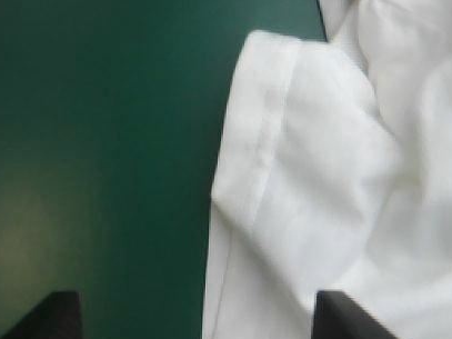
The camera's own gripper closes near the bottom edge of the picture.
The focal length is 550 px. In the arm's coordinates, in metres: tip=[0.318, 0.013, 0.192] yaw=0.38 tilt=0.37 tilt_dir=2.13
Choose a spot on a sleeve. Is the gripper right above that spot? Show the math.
Sleeve: pixel (261, 225)
Going straight down, the gripper lands at: (217, 257)
Gap right in the picture ≈ 0.019 m
Gap up in the picture ≈ 0.014 m
Picture right, in the arm's axes = (cos(yaw), sin(yaw)) = (cos(0.38), sin(0.38)) = (0.929, 0.371)
Picture up, in the arm's axes = (-sin(yaw), cos(yaw)) = (-0.371, 0.929)
Move = gap right × picture right + gap up × picture up = 0.019 × (0.929, 0.371) + 0.014 × (-0.371, 0.929) = (0.012, 0.020) m
New position = tip + move = (0.318, 0.013) + (0.012, 0.020) = (0.330, 0.033) m
Length of the move = √(0.012² + 0.020²) = 0.023 m
Lined up (within 0.02 m)? 0.023 ≥ 0.02, so no
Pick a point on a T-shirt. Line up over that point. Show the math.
T-shirt: pixel (443, 169)
Going straight down, the gripper lands at: (217, 257)
Gap right in the picture ≈ 0.086 m
Gap up in the picture ≈ 0.035 m
Picture right, in the arm's axes = (cos(yaw), sin(yaw)) = (cos(0.38), sin(0.38)) = (0.929, 0.371)
Picture up, in the arm's axes = (-sin(yaw), cos(yaw)) = (-0.371, 0.929)
Move = gap right × picture right + gap up × picture up = 0.086 × (0.929, 0.371) + 0.035 × (-0.371, 0.929) = (0.067, 0.064) m
New position = tip + move = (0.318, 0.013) + (0.067, 0.064) = (0.385, 0.077) m
Length of the move = √(0.067² + 0.064²) = 0.093 m
Already lined up (within 0.02 m)? 0.093 ≥ 0.02, so no
